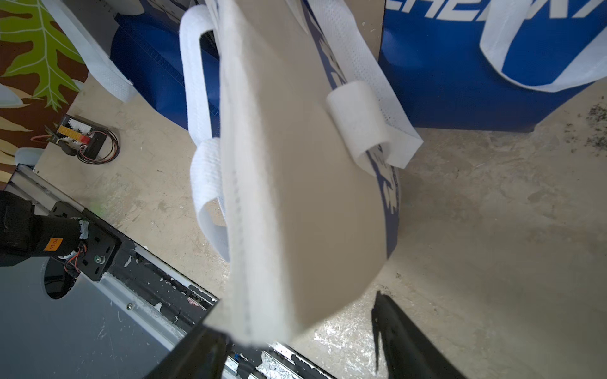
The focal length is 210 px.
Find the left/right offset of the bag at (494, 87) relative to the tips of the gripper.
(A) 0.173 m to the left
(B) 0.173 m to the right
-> B
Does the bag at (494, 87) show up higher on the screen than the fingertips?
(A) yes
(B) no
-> A
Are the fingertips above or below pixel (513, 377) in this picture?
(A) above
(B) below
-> A
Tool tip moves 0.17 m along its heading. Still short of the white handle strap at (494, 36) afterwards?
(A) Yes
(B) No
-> B
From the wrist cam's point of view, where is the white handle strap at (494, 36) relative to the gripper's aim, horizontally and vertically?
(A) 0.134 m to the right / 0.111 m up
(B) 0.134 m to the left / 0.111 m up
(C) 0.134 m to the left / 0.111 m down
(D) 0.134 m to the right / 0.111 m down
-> A
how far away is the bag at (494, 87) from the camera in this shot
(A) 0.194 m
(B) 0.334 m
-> A
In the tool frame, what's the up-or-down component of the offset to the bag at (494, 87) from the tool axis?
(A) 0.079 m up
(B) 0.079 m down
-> A
